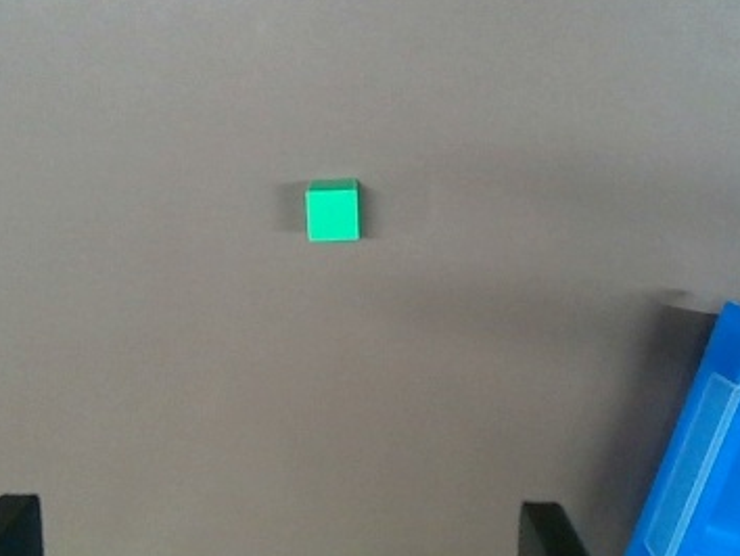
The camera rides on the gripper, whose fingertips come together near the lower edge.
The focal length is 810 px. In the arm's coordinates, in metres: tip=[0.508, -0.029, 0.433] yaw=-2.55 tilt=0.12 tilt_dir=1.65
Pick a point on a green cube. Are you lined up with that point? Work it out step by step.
Green cube: at (333, 197)
Where the gripper would land: (351, 225)
Gap right in the image ≈ -0.012 m
Gap up in the image ≈ 0.020 m
Image right, in the arm's axes = (cos(yaw), sin(yaw)) = (cos(-2.55), sin(-2.55)) = (-0.830, -0.558)
Image up, in the arm's axes = (-sin(yaw), cos(yaw)) = (0.558, -0.830)
Move = gap right × image right + gap up × image up = -0.012 × (-0.830, -0.558) + 0.020 × (0.558, -0.830) = (0.021, -0.010) m
New position = tip + move = (0.508, -0.029) + (0.021, -0.010) = (0.529, -0.039) m
Distance to move = √(0.021² + (-0.010)²) = 0.023 m
Lined up (within 0.02 m)? 0.023 ≥ 0.02, so no
